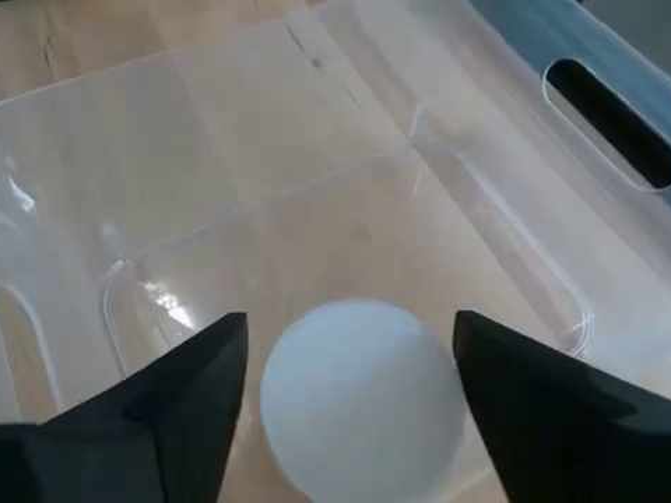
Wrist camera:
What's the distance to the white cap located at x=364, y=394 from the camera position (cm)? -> 9.2 cm
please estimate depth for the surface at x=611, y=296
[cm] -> 18.5 cm
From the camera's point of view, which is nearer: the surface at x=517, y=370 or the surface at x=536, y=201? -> The surface at x=517, y=370
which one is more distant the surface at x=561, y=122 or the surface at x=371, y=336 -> The surface at x=561, y=122
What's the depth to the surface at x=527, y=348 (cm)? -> 8.4 cm
